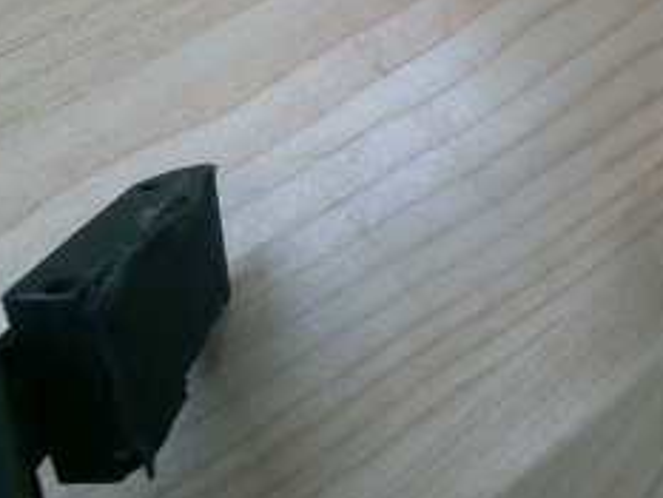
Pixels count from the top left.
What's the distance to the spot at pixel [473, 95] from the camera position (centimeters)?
11.3 cm
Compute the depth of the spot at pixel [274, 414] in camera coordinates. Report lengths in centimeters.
9.6 cm
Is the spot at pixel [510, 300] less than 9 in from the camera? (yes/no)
Yes
